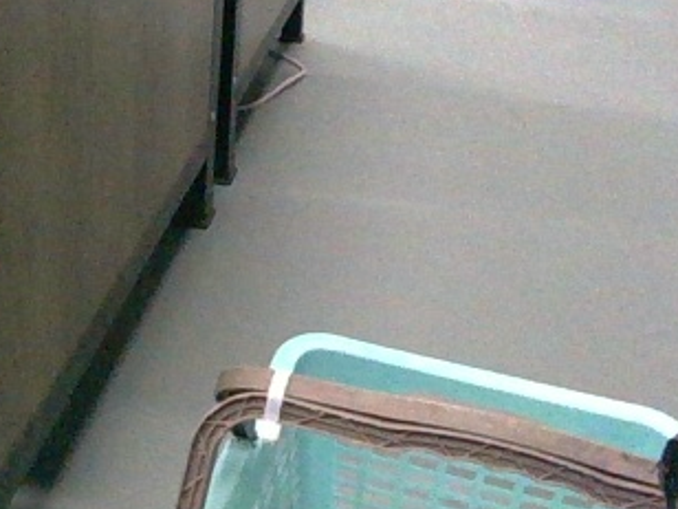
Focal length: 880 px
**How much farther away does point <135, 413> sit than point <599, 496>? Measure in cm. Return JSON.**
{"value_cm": 40.2}

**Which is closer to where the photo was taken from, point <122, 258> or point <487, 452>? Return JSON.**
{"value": "point <487, 452>"}

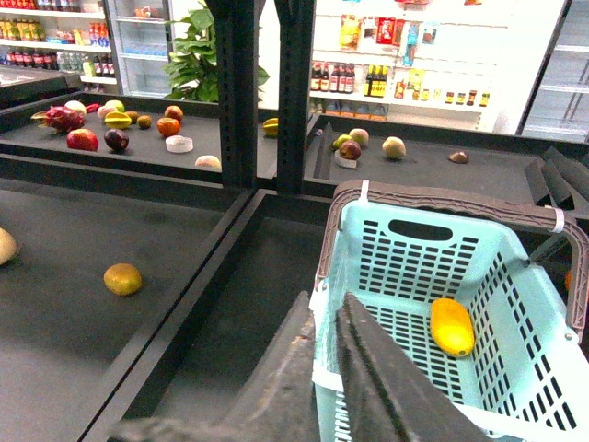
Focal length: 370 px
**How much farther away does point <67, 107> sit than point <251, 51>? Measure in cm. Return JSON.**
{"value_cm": 70.2}

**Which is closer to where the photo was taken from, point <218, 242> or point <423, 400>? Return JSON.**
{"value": "point <423, 400>"}

